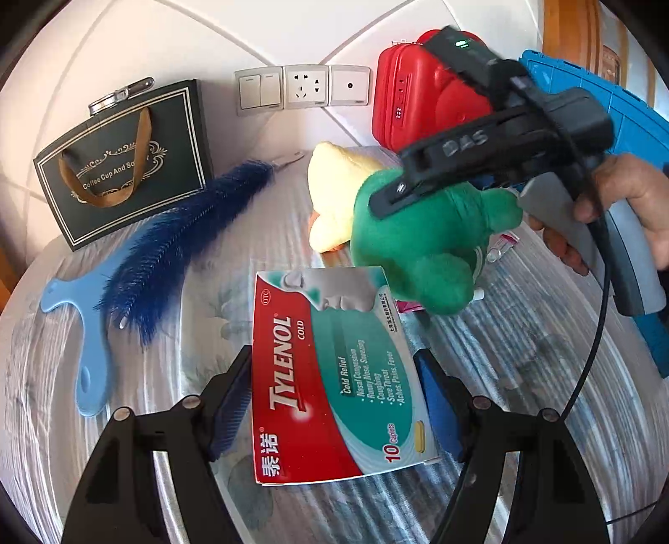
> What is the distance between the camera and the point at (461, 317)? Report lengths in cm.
About 20.1 cm.
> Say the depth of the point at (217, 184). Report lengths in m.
About 0.322 m.
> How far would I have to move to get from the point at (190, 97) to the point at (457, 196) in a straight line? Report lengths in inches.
About 12.5 in.
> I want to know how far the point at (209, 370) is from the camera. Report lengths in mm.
About 160 mm.
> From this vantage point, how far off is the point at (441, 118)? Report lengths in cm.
About 34.9 cm.
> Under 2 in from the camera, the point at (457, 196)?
No.
